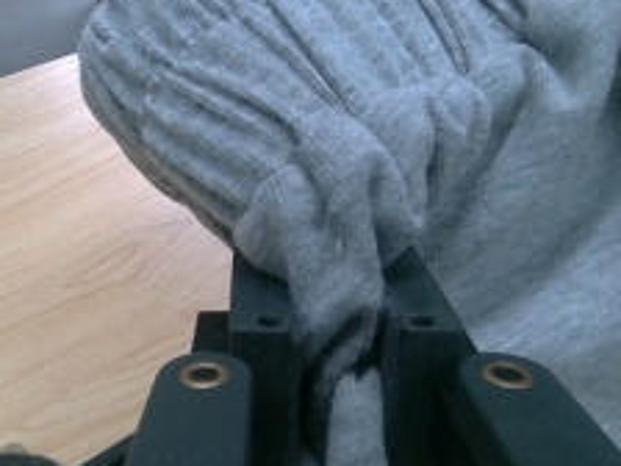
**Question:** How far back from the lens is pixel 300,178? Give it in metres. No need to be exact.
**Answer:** 0.08 m

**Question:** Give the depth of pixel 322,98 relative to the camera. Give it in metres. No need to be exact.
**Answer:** 0.09 m

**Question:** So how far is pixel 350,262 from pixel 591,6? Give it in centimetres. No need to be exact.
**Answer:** 6 cm

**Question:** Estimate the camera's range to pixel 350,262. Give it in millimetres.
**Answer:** 84 mm

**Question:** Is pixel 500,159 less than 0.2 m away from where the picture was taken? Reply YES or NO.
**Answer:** YES

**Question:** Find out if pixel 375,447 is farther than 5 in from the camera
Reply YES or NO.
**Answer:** NO

